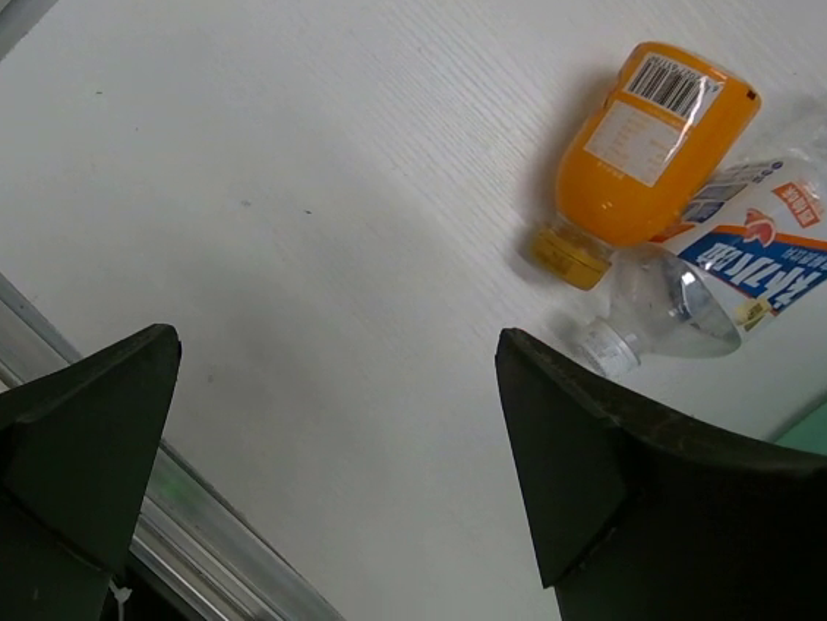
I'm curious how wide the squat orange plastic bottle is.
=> I'd say 6.0 centimetres.
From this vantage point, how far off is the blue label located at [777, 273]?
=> Somewhere near 26.3 centimetres.
